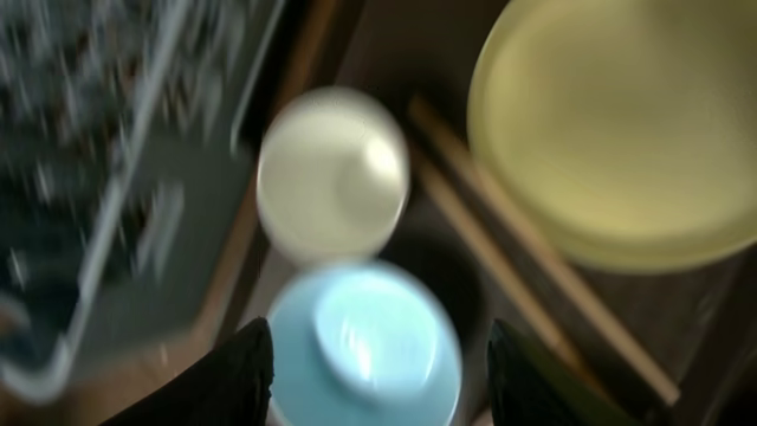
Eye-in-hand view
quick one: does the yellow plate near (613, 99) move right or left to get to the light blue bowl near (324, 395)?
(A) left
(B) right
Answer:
A
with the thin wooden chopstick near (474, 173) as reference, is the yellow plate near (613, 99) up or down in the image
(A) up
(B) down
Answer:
A
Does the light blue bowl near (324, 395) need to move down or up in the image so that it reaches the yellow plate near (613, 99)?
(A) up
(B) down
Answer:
A
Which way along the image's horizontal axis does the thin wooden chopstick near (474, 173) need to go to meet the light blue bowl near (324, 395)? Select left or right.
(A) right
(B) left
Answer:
B
